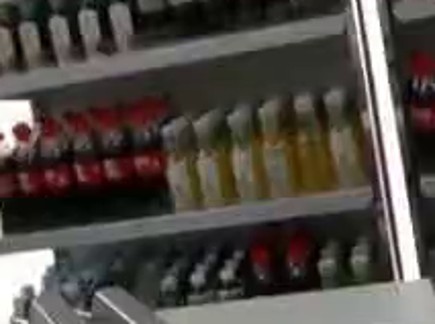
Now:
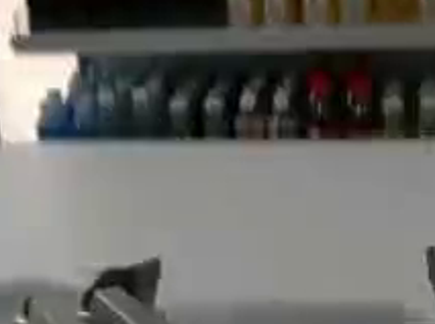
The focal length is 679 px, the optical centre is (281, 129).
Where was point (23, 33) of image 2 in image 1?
out of view
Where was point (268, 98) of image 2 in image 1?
[216, 272]
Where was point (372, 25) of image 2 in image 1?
[299, 195]
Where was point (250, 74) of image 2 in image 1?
[202, 252]
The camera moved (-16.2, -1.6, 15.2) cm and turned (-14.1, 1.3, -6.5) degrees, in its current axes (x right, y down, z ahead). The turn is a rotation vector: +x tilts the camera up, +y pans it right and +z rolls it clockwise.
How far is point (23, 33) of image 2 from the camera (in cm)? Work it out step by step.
Match in image 1: out of view, so can't triangulate
Depth ≈ 138.5 cm
